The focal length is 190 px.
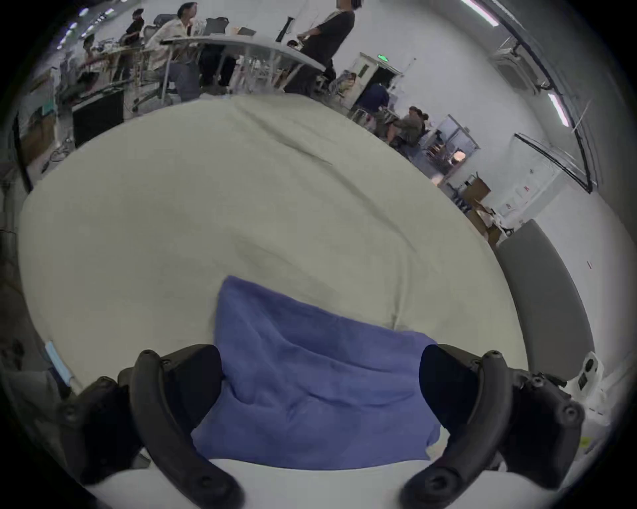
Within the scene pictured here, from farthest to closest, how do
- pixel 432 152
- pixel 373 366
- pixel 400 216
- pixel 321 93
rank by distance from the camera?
pixel 432 152 → pixel 321 93 → pixel 400 216 → pixel 373 366

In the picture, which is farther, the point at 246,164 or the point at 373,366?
the point at 246,164

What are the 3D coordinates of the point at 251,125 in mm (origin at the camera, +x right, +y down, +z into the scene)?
(-168, -326, 380)

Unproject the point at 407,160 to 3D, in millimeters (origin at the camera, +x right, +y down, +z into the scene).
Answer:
(584, -626, 1065)

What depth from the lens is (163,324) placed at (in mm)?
123

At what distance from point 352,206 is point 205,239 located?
268 millimetres

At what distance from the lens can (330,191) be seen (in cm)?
35.3

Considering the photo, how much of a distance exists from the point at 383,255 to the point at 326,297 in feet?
0.493

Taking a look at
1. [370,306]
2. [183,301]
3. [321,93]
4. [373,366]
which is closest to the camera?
[183,301]

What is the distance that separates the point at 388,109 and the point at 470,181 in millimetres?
3512

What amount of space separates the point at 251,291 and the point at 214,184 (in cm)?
16.7

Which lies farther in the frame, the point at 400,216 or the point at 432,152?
the point at 432,152

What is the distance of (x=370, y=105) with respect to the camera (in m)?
2.788

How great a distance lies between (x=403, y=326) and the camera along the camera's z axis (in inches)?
9.80

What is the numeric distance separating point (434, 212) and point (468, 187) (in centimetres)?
540.7

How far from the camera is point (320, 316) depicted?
0.643ft

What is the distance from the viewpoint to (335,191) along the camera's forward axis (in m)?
0.360

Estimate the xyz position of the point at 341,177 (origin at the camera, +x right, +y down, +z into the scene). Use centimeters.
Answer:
(5.2, -17.7, 40.6)

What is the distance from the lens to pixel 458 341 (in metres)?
0.296

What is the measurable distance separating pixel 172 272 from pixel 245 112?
0.504 metres

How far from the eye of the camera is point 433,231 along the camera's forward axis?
52.2cm

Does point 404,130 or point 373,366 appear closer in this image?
point 373,366

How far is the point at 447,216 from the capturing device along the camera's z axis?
771mm
